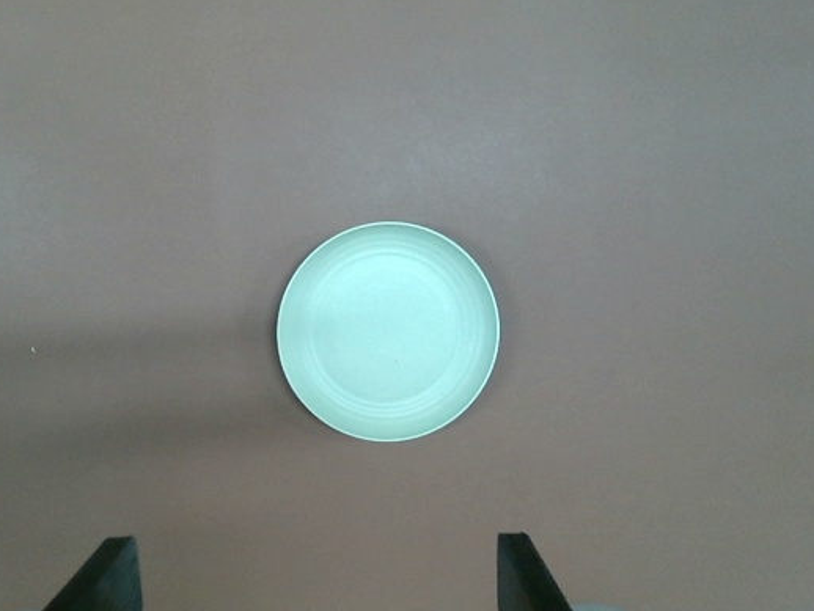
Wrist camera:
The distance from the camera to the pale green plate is 62.7 centimeters.
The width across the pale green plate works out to 22.5 centimeters.
